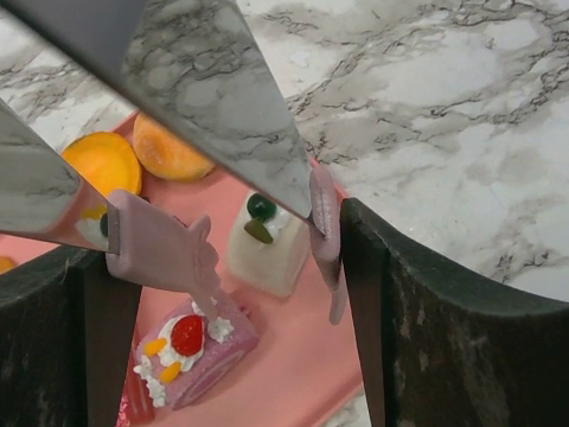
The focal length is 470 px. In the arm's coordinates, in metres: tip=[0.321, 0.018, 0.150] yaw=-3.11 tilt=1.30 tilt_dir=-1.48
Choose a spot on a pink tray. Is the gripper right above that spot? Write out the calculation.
Pink tray: pixel (301, 373)
Going straight down, the gripper lands at: (248, 211)
Error right in the picture ≈ -0.006 m (as if seen from straight overhead; perspective puts the point's pixel right of the landing spot)
Error up in the picture ≈ -0.050 m
Picture right, in the arm's axes = (cos(yaw), sin(yaw)) = (cos(-3.11), sin(-3.11)) = (-1.000, -0.032)
Picture up, in the arm's axes = (-sin(yaw), cos(yaw)) = (0.032, -1.000)
Move = error right × picture right + error up × picture up = -0.006 × (-1.000, -0.032) + (-0.050) × (0.032, -1.000) = (0.004, 0.050) m
Goal = tip + move = (0.321, 0.018) + (0.004, 0.050) = (0.325, 0.068) m
Length of the move = √(0.004² + 0.050²) = 0.050 m
Lined up (within 0.02 m)? 0.050 ≥ 0.02, so no
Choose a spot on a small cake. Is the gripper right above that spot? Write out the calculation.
Small cake: pixel (267, 253)
Going straight down, the gripper lands at: (248, 211)
Error right in the picture ≈ -0.014 m (as if seen from straight overhead; perspective puts the point's pixel right of the landing spot)
Error up in the picture ≈ 0.005 m (as if seen from straight overhead; perspective puts the point's pixel below the landing spot)
Picture right, in the arm's axes = (cos(yaw), sin(yaw)) = (cos(-3.11), sin(-3.11)) = (-1.000, -0.032)
Picture up, in the arm's axes = (-sin(yaw), cos(yaw)) = (0.032, -1.000)
Move = error right × picture right + error up × picture up = -0.014 × (-1.000, -0.032) + 0.005 × (0.032, -1.000) = (0.014, -0.005) m
Goal = tip + move = (0.321, 0.018) + (0.014, -0.005) = (0.335, 0.013) m
Length of the move = √(0.014² + (-0.005)²) = 0.015 m
Lined up (within 0.02 m)? 0.015 < 0.02, so yes
